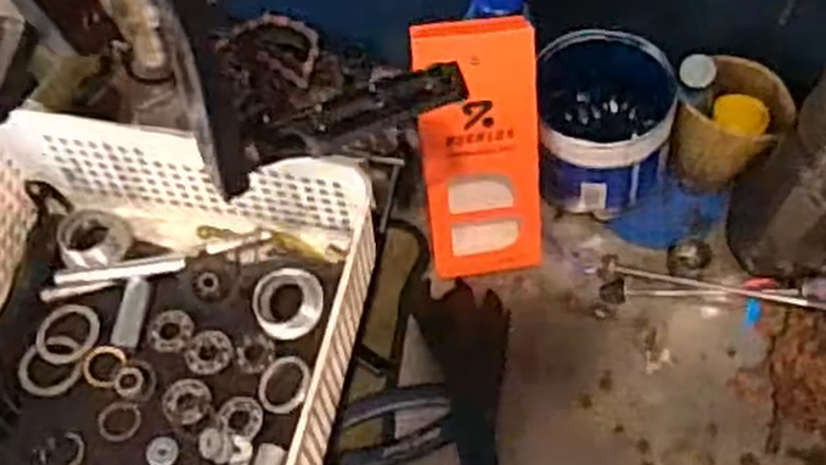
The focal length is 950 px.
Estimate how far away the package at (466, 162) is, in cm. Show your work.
Opposite edges: (474, 18), (496, 274)
Physical size ~ 17.2 cm
Size in pixels = sqrt((496 - 474)**2 + (274 - 18)**2) = 257 px
Distance = focal length * physical size / size in pixels = 950 * 17.2 / 257 = 63.6 cm
